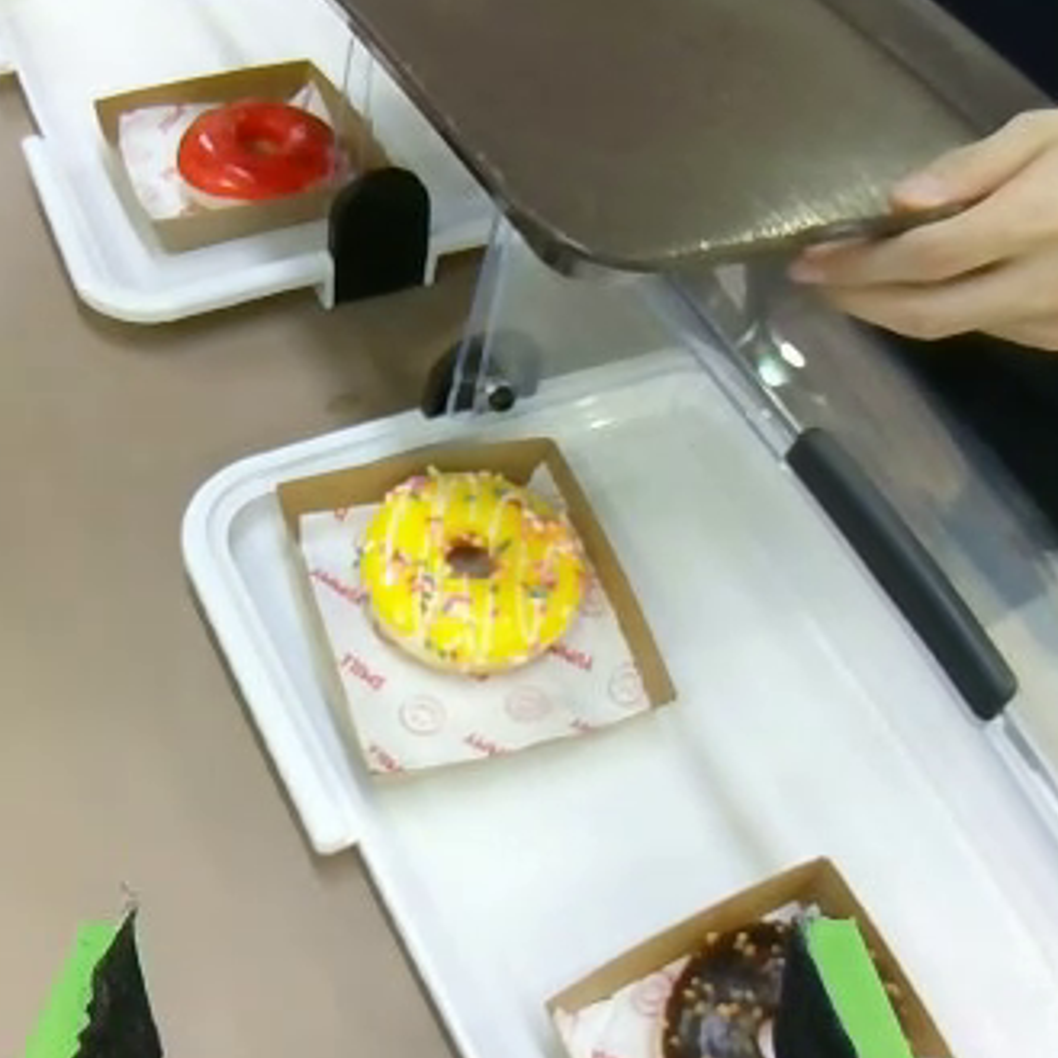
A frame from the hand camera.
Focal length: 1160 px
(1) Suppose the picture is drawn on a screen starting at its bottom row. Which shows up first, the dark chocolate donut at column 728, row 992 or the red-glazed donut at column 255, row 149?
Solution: the dark chocolate donut
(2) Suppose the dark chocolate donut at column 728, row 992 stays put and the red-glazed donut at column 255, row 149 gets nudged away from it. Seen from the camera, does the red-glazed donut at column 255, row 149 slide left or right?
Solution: left
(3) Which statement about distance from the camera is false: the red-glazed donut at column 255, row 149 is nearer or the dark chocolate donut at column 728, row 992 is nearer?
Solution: the red-glazed donut is nearer
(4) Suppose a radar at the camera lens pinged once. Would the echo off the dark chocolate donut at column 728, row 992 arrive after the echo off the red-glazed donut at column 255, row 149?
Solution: no
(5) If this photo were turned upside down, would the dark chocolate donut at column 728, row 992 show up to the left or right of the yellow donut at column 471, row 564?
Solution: left
